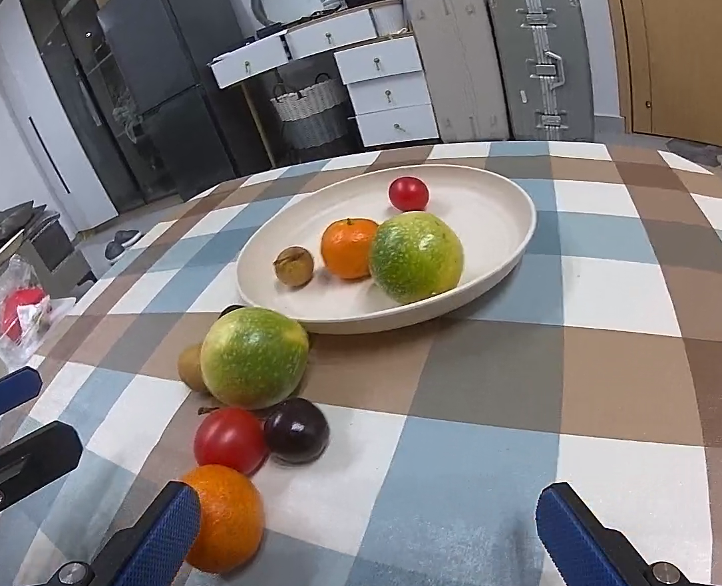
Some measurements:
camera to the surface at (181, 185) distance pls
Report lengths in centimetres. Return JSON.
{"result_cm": 286.5}
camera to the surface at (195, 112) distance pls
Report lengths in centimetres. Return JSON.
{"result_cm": 235.1}
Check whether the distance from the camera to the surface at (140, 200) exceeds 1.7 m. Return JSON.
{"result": true}
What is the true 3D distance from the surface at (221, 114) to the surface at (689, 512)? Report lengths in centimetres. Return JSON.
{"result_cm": 277.2}
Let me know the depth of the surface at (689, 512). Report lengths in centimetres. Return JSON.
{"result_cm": 10.5}
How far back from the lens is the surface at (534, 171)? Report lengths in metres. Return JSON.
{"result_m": 0.381}
